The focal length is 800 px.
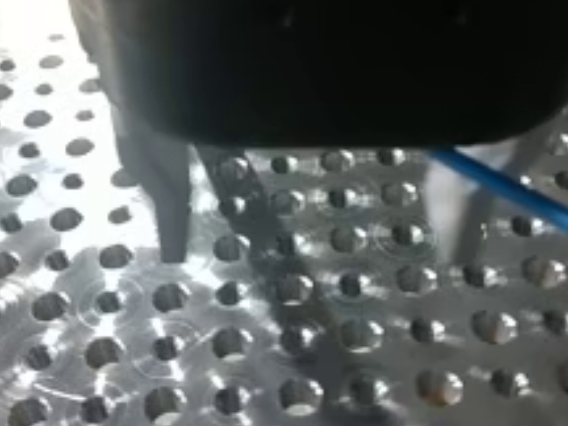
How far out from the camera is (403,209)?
20.1 centimetres

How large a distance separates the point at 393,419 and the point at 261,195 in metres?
0.070

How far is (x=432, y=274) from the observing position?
7.33 inches

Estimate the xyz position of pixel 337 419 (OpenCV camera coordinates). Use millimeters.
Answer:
(11, 42, 162)

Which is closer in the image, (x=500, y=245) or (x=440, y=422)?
(x=440, y=422)

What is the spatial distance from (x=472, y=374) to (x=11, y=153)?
139 mm

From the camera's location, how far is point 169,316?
18.2 centimetres

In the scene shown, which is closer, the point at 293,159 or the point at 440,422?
the point at 440,422

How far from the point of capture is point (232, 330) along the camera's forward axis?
0.179 meters

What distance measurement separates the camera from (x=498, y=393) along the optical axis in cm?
16.5

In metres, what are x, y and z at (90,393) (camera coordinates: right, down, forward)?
(-0.041, 0.039, 0.170)

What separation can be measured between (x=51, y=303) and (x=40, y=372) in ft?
0.062

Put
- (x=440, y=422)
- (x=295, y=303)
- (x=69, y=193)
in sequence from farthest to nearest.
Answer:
(x=69, y=193) → (x=295, y=303) → (x=440, y=422)

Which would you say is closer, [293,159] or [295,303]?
[295,303]

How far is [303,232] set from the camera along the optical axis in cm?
19.7

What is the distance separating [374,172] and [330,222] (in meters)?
0.021

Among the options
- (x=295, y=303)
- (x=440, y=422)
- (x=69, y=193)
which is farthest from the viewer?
(x=69, y=193)

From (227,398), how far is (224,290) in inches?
1.12

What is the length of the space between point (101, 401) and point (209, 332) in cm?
2.8

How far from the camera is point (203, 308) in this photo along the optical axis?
0.183m

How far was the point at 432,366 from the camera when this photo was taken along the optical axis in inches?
6.68

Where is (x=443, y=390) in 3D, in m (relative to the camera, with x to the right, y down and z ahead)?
(0.033, 0.037, 0.166)

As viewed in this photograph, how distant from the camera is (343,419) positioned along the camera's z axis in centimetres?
16.2
